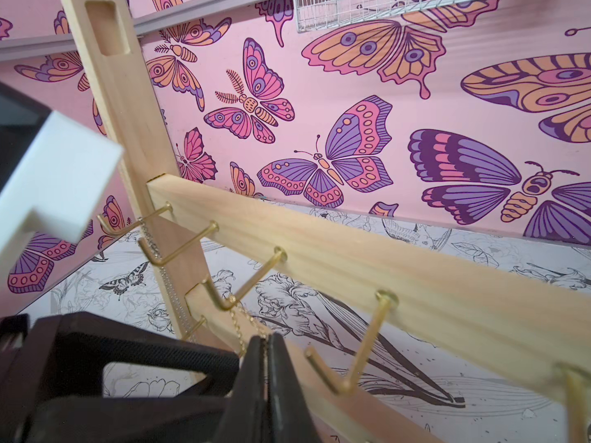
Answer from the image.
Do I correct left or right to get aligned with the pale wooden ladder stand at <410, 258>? Right.
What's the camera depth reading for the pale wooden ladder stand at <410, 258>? 3.3 inches.
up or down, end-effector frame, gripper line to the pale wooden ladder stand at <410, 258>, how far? 1.3 inches up.
